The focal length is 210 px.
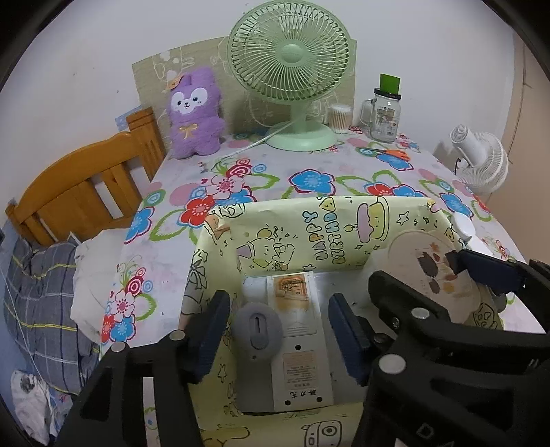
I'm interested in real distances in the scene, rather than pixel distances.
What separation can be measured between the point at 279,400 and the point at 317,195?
0.267 m

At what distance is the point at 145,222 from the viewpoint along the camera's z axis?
29.8 cm

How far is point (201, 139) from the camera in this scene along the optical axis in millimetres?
410

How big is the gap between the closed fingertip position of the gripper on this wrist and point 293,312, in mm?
45

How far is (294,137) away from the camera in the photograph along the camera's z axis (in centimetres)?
42.3

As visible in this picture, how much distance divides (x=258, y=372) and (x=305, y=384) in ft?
0.125

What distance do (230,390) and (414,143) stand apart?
26.64 inches

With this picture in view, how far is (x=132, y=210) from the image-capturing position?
1.888ft

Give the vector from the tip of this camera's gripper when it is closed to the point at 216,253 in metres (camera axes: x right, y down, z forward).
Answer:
(-0.042, -0.026, 0.012)

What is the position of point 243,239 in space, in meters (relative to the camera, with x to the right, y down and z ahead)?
(-0.027, -0.001, 0.171)

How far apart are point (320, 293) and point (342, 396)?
100 millimetres

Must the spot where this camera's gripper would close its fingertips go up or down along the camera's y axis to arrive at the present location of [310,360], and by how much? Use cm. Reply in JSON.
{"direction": "down", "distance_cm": 5.5}

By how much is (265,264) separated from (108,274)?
326 mm

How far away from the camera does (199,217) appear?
0.968 feet

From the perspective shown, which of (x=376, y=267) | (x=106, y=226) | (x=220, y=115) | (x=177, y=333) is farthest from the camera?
(x=106, y=226)

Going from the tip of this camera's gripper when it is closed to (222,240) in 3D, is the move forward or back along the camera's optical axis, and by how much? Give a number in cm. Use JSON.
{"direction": "forward", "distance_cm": 2.3}

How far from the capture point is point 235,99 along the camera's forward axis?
1.474 ft

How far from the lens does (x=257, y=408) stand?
12.1cm

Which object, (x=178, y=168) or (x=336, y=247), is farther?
(x=178, y=168)

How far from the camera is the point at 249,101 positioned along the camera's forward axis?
1.518 ft

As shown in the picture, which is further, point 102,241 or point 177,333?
point 102,241

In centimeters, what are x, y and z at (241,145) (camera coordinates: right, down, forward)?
(-8.4, -22.3, 45.9)

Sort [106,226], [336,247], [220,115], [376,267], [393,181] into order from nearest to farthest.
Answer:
1. [376,267]
2. [336,247]
3. [393,181]
4. [220,115]
5. [106,226]

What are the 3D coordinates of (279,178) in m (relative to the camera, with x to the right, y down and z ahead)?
(0.004, -0.106, 0.350)

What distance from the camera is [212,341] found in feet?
0.267

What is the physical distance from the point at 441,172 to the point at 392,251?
0.443 metres

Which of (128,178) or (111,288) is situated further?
(128,178)
